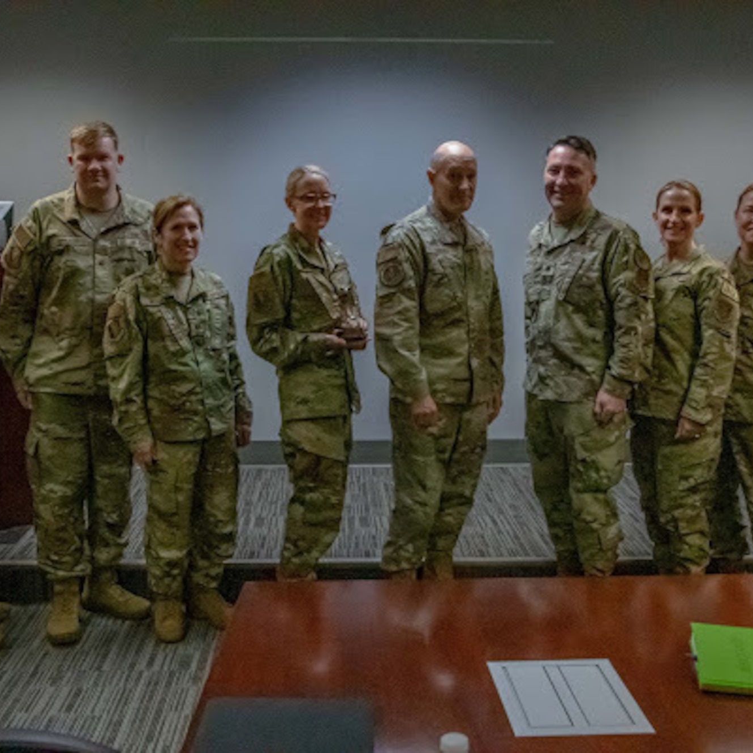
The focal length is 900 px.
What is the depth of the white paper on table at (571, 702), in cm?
142.2
